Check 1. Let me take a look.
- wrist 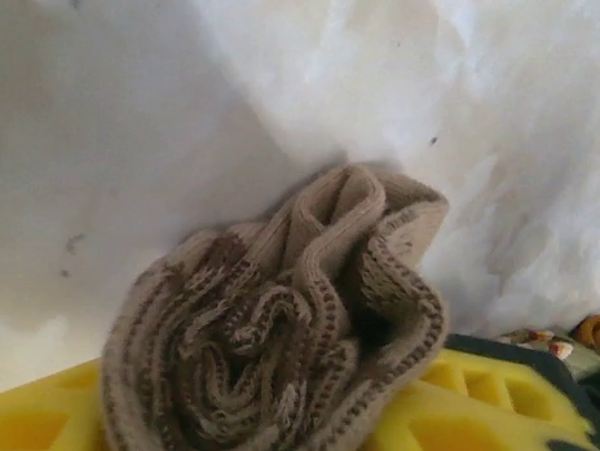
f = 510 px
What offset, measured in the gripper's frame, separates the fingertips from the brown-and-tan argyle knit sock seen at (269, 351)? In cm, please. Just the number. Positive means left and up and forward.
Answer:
[-0.5, +1.8, -1.1]
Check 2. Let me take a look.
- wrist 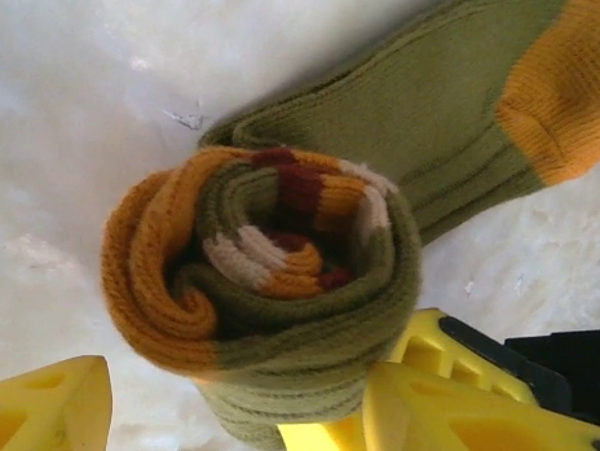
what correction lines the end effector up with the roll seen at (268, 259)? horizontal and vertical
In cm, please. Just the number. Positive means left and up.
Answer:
[-0.5, +2.6]
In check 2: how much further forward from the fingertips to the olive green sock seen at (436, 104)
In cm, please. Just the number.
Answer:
6.5
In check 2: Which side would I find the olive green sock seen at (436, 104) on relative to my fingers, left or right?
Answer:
right
